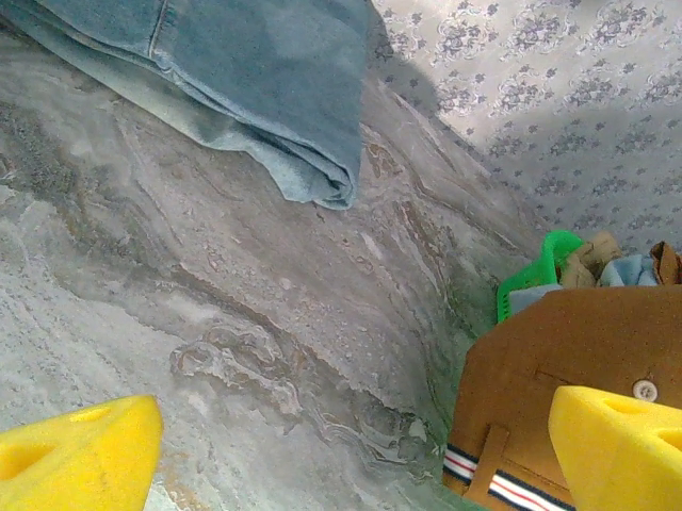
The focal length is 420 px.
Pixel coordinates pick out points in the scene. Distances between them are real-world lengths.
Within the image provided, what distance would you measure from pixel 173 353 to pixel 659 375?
317 millimetres

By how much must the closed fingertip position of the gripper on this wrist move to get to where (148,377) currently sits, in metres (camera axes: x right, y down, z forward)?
(-0.126, 0.042, 0.170)

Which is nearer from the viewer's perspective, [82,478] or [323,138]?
[82,478]

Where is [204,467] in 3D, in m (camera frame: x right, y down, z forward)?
(-0.090, 0.134, 0.263)

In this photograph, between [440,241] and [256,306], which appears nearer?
[256,306]

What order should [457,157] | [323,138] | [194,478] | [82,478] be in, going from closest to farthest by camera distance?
[82,478], [194,478], [323,138], [457,157]

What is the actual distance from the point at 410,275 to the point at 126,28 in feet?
1.072

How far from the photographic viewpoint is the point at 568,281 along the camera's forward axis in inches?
17.74

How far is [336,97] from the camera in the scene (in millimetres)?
426

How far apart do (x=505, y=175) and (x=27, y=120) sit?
0.608 m

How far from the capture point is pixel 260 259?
0.343 meters

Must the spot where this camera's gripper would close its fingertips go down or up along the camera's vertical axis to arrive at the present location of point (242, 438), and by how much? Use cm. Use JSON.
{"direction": "down", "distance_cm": 8.9}

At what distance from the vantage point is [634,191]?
653mm

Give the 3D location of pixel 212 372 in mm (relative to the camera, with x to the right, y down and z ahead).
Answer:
(-92, 80, 287)

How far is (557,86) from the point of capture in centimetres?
53.8

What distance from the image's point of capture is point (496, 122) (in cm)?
59.7

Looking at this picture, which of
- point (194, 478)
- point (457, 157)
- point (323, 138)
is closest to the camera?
point (194, 478)

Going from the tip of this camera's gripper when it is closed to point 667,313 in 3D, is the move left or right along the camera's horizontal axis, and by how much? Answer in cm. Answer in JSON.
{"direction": "right", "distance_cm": 21.5}

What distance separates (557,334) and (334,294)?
0.601ft

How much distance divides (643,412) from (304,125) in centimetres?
33.9

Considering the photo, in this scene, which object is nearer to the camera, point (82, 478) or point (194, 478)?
point (82, 478)

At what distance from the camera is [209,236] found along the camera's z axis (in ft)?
1.059

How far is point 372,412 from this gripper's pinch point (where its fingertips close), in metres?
0.280

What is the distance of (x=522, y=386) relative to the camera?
1.002ft

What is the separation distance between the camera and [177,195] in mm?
319

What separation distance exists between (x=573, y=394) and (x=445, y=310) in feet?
1.253

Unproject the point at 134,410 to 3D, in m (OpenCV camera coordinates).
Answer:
(-0.043, 0.031, 0.084)
